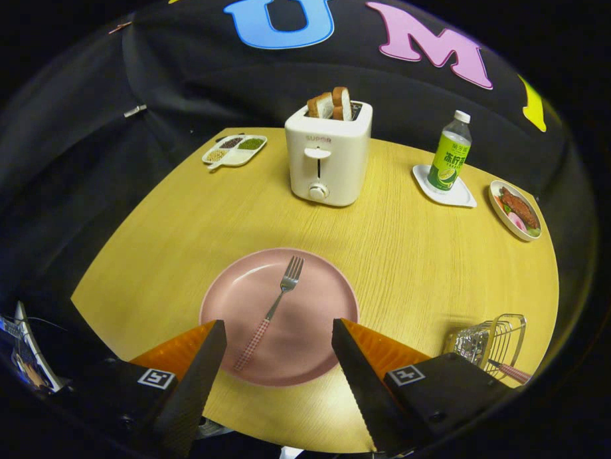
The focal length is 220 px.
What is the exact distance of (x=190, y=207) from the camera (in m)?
0.407

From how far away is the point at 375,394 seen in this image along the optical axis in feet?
0.211

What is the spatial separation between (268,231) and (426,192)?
0.326m

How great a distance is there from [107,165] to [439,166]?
103.5 centimetres

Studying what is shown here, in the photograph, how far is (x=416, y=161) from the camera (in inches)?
19.89

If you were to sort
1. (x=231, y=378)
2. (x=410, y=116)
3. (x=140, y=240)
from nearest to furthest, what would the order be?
1. (x=231, y=378)
2. (x=140, y=240)
3. (x=410, y=116)

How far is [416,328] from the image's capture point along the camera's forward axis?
23.2 cm

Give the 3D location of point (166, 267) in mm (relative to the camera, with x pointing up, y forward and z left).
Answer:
(-71, 306, 231)

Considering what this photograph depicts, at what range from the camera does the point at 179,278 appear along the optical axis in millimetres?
292

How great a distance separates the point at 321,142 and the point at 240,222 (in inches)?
8.13

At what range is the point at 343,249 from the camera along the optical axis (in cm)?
32.5

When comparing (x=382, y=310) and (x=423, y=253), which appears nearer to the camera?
(x=382, y=310)

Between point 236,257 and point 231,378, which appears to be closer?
point 231,378

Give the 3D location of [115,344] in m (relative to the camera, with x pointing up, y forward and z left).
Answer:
(-0.211, 0.197, 0.301)

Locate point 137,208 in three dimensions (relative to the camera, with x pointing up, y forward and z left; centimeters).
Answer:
(6.8, 42.4, 41.6)

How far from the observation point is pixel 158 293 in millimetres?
272

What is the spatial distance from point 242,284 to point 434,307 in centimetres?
27.3

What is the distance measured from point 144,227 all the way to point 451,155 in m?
0.638

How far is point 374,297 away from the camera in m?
0.269

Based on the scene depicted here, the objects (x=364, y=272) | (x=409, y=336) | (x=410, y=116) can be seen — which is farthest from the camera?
(x=410, y=116)

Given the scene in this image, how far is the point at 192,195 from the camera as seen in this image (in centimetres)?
43.8

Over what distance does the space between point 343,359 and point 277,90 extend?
2.376 feet

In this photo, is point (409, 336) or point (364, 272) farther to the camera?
point (364, 272)
